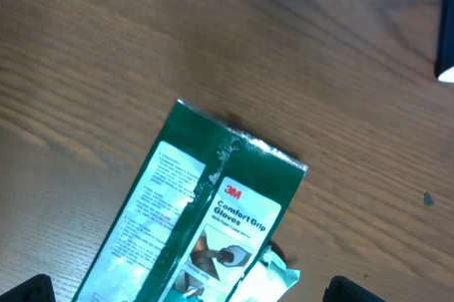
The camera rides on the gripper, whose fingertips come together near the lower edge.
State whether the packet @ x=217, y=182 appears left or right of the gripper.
right
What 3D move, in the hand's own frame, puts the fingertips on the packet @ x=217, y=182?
1.1 inches to the right; 2.4 inches down; 7.7 inches forward
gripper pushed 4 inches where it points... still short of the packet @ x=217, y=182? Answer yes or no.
yes
